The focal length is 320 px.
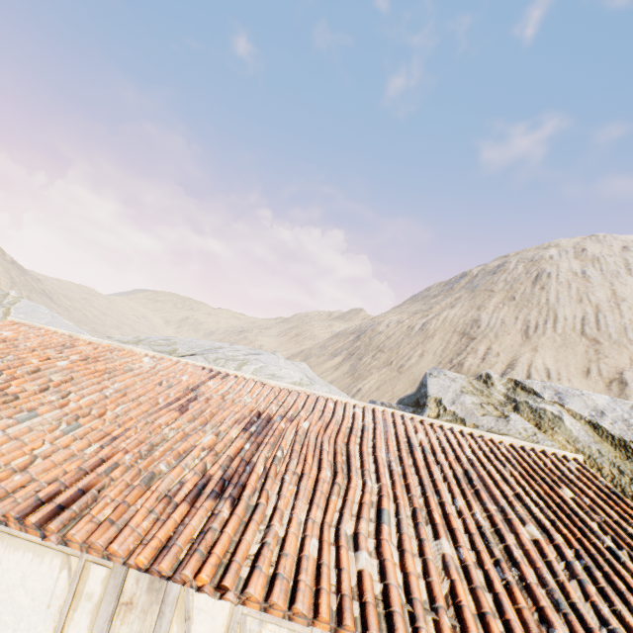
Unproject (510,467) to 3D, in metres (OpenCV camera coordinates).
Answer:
(3.14, 2.43, 5.11)

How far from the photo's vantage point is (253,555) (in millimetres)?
2689

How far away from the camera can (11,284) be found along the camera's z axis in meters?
68.3

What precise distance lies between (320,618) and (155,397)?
3824 millimetres

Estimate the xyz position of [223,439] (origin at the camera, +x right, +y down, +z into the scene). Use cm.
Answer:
(-124, 164, 421)

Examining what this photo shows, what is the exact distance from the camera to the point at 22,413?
4.00 metres

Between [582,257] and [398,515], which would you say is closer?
[398,515]

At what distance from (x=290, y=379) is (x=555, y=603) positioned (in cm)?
1621

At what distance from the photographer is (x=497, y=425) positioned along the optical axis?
12.0 metres

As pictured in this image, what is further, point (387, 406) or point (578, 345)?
point (578, 345)

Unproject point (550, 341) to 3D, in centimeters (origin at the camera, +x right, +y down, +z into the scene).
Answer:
(2797, 302, 3784)

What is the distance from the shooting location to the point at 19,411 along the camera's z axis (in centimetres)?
398

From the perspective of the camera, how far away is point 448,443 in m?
5.48

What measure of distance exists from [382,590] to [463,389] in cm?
1410

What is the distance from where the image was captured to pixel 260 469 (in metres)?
3.78

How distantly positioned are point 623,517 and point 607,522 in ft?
1.34

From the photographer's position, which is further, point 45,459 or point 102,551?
point 45,459

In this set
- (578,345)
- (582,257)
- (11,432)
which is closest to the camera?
(11,432)

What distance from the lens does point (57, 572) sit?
3.32 m

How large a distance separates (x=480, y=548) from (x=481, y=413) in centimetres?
1096

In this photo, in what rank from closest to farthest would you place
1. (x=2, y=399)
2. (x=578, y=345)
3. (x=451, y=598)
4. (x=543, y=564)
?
(x=451, y=598), (x=543, y=564), (x=2, y=399), (x=578, y=345)

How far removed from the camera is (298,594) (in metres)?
2.38

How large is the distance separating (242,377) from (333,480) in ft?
10.8
